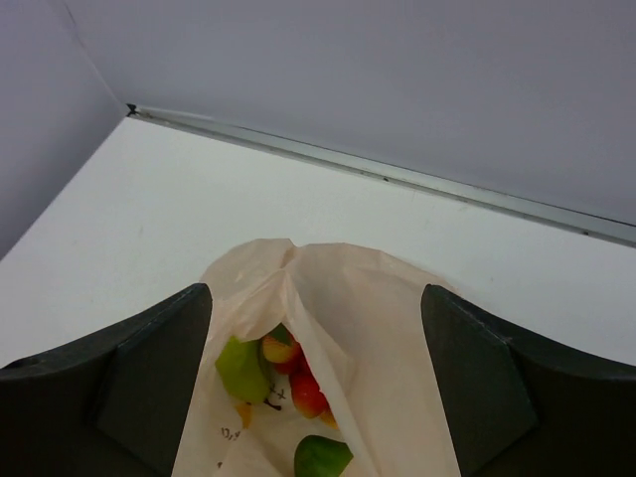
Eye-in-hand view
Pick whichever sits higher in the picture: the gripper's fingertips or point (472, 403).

The gripper's fingertips.

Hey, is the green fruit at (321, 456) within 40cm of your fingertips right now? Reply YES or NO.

YES.

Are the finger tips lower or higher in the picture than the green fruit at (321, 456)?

Higher.

